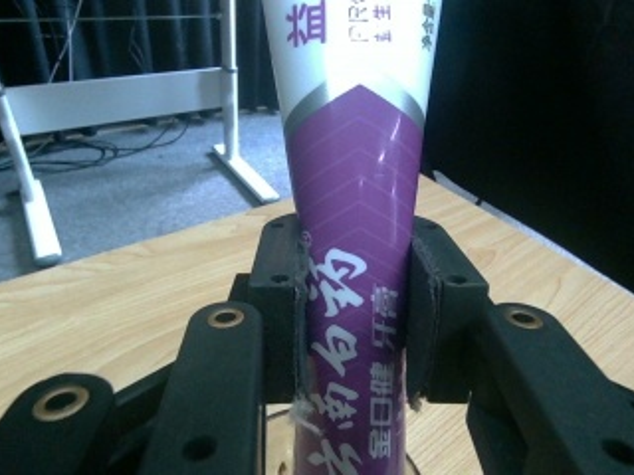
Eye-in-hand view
(1) what is distance of the tube at pixel column 355, row 246 to the camera
(in inches) Just the number.
Solution: 3.4
(2) The table at pixel column 38, row 327 is how far from the camera in inches? Just the number.
Solution: 12.4
(3) Farther one, point column 66, row 335 or point column 543, row 359?
Solution: point column 66, row 335
(4) Find the depth of point column 123, row 361. (in inches) Just the number.
Solution: 11.7
(5) What's the z-distance of point column 621, row 208 from the camera in inches? Just the number.
Solution: 30.5
(6) Are the camera and point column 96, row 66 separated by more than 100 inches?
Solution: No
(7) Which sits further from the lens, point column 395, row 270 or point column 209, row 103?
Solution: point column 209, row 103
(8) How much distance lies between the table at pixel column 38, row 327 and point column 543, row 359, point to point in inches? Just the number.
Solution: 13.8
